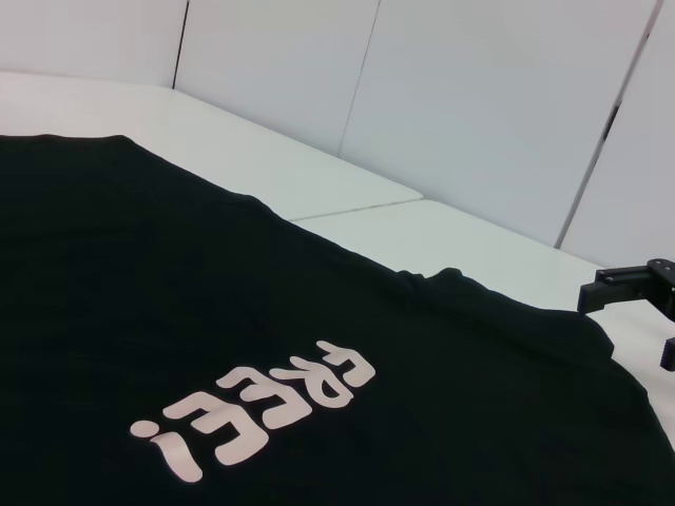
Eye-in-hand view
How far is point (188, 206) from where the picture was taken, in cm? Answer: 62.2cm
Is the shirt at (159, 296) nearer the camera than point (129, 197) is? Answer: yep
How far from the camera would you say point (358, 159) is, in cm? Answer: 103.5cm
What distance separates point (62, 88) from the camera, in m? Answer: 0.957m
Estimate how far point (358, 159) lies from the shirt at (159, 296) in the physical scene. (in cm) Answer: 64.2cm
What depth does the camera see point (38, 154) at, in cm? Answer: 64.2cm
